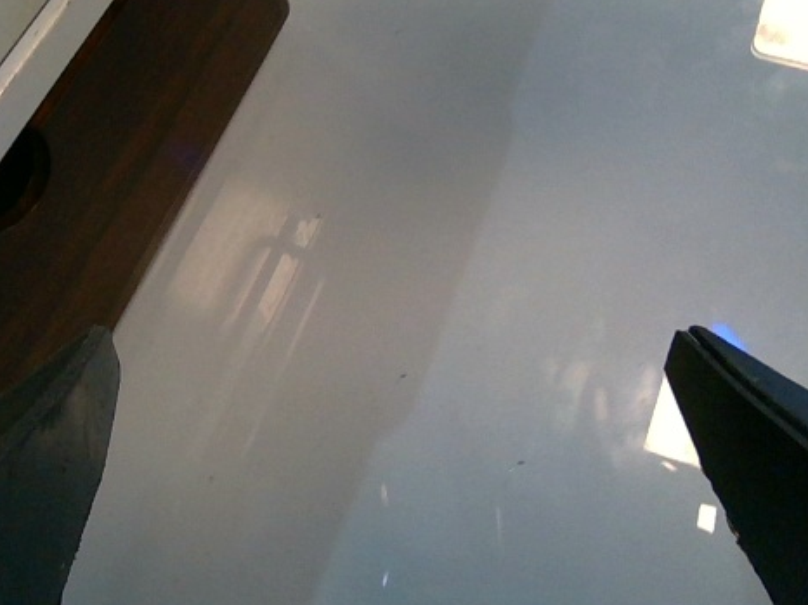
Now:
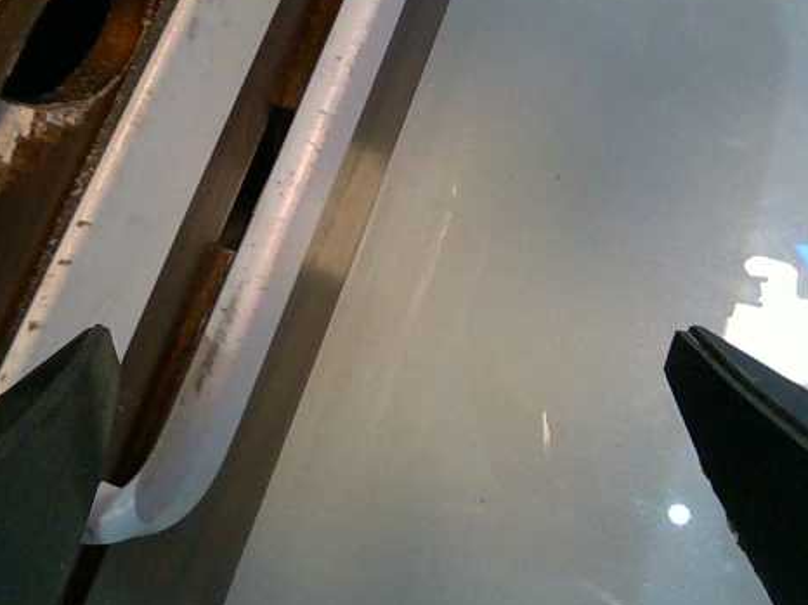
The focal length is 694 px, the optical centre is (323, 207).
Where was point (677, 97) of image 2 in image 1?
[428, 160]
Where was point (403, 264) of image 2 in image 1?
[192, 281]
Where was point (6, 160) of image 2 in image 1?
out of view
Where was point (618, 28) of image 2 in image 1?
[394, 101]
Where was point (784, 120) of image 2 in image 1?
[505, 183]
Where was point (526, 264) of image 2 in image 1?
[288, 286]
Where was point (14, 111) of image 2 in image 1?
out of view
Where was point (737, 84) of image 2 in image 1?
[475, 152]
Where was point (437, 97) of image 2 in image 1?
[245, 147]
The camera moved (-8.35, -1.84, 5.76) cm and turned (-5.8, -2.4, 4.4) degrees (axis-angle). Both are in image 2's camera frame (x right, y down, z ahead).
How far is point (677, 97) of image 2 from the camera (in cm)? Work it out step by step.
Match in image 1: (428, 160)
Lens distortion: small
Without the rotation = (428, 160) rotated by (5.8, 2.4, -4.4) degrees = (453, 79)
Shift in x = 453 - 677 = -224 px
Pixels from centre = 453 - 323 = 130 px
Depth = (focal length · move right - pixels from centre · move ahead) / shift = (694 · (-8.35) - 130 · 5.76) / (-224) = (-5794.9 - 748.8) / (-224) = -6543.7 / (-224) = 29.2 cm
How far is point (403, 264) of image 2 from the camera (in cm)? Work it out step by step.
Match in image 1: (192, 281)
Lens distortion: small
Without the rotation = (192, 281) rotated by (5.8, 2.4, -4.4) degrees = (226, 219)
Shift in x = 226 - 403 = -177 px
Pixels from centre = 226 - 323 = -97 px
Depth = (focal length · move right - pixels from centre · move ahead) / shift = (694 · (-8.35) - (-97) · 5.76) / (-177) = (-5794.9 - (-558.72)) / (-177) = -5236.18 / (-177) = 29.6 cm
